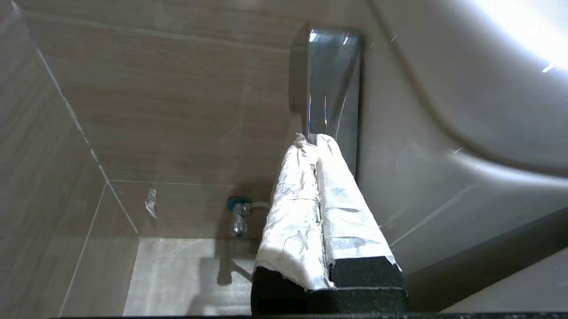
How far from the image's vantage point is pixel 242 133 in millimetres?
476

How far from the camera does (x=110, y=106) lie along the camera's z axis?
38.8cm

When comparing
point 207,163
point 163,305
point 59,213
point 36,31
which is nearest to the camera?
point 36,31

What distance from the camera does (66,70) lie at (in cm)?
33.3

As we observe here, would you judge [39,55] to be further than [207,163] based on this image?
No

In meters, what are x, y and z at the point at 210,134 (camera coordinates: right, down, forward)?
(-0.121, -0.047, 0.468)

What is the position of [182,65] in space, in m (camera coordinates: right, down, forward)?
(-0.127, -0.122, 0.355)

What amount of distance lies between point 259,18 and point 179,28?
8.9 cm

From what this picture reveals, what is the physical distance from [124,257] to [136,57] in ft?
1.82

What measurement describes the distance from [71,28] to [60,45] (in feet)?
0.09

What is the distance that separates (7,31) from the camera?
0.29 meters

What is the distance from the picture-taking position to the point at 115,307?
63.4 cm

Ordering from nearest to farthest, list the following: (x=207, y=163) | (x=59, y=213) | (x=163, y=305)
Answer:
1. (x=59, y=213)
2. (x=207, y=163)
3. (x=163, y=305)

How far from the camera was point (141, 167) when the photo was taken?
0.51m

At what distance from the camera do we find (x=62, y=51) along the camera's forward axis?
1.030ft

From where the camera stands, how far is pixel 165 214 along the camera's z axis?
2.163 feet

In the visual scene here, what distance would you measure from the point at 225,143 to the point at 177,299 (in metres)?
0.45

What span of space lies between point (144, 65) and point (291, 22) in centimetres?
18.3

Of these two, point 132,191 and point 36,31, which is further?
point 132,191

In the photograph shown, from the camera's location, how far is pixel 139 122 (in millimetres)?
421

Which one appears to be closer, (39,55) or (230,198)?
(39,55)

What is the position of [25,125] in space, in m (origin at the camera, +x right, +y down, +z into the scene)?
(-0.306, -0.045, 0.337)

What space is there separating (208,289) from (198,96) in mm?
530
